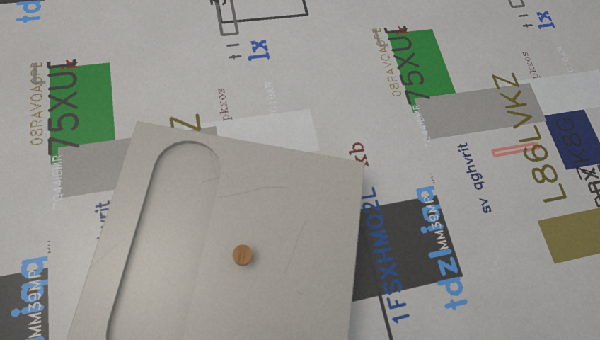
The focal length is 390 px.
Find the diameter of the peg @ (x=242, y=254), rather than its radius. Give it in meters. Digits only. 0.009
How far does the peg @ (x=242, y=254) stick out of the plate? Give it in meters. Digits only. 0.007
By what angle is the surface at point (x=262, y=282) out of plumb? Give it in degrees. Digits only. 90
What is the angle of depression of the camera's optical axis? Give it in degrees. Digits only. 70
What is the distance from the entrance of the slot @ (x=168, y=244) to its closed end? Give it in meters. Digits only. 0.004
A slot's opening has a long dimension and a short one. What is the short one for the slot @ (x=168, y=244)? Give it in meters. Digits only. 0.032
